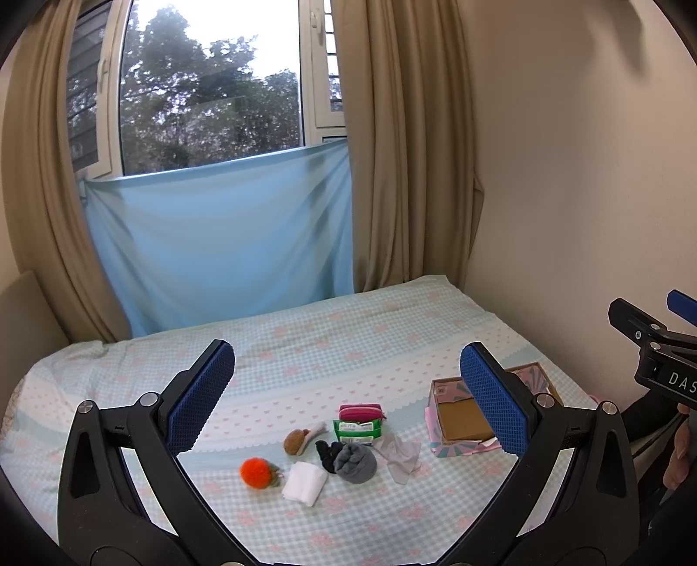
Compute the depth difference, the surface at (462, 173) minus the brown plush at pixel (297, 441). In m, please. Round it.
About 0.53m.
Let me know the depth of the folded white cloth at pixel (304, 482). In m, please. Round it.
About 0.45m.
What is the direct line distance between the orange pom-pom at pixel (258, 473) and the green tissue pack at pixel (358, 431) in m? Round it.
About 0.26m.
